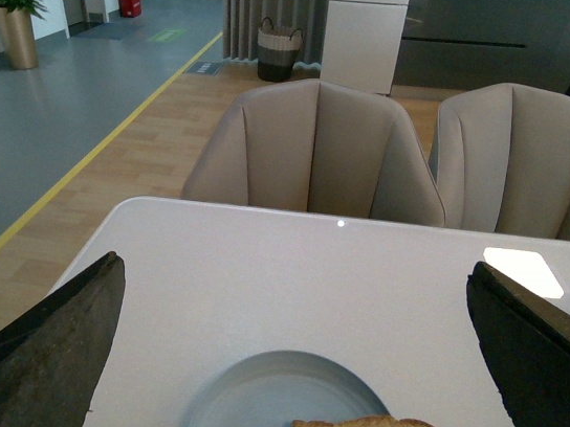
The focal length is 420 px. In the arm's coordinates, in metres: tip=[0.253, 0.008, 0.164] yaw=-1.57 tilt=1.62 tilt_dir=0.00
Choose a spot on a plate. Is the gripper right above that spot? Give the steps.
Plate: pixel (257, 392)
Spot straight below the gripper: below the image
Error right in the image ≈ 0.004 m
Error up in the image ≈ 0.209 m
Image right, in the arm's axes = (cos(yaw), sin(yaw)) = (cos(-1.57), sin(-1.57)) = (0.001, -1.000)
Image up, in the arm's axes = (-sin(yaw), cos(yaw)) = (1.000, 0.001)
Move = error right × image right + error up × image up = 0.004 × (0.001, -1.000) + 0.209 × (1.000, 0.001) = (0.209, -0.004) m
New position = tip + move = (0.253, 0.008) + (0.209, -0.004) = (0.462, 0.004) m
Distance to move = √(0.209² + (-0.004)²) = 0.209 m
Lined up (within 0.02 m)? 0.209 ≥ 0.02, so no
